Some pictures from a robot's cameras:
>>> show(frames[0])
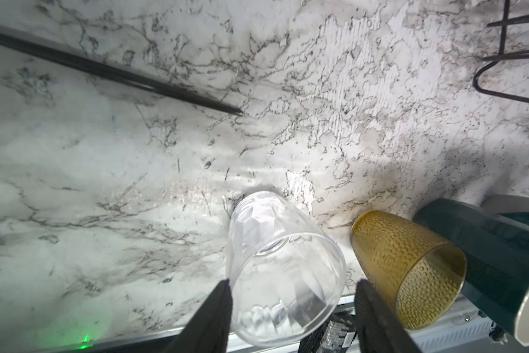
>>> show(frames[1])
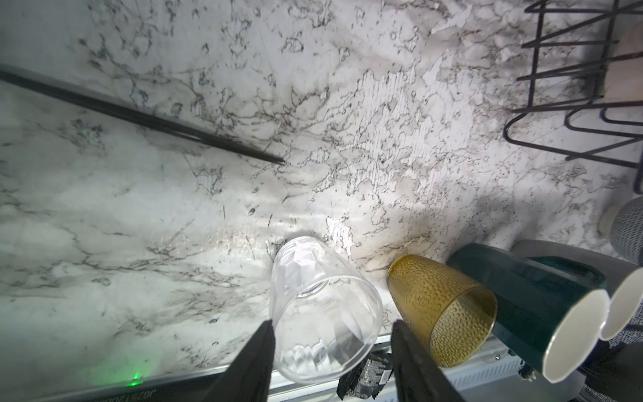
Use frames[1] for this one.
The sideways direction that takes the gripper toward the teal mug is right.
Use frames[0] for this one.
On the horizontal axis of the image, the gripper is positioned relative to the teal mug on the left.
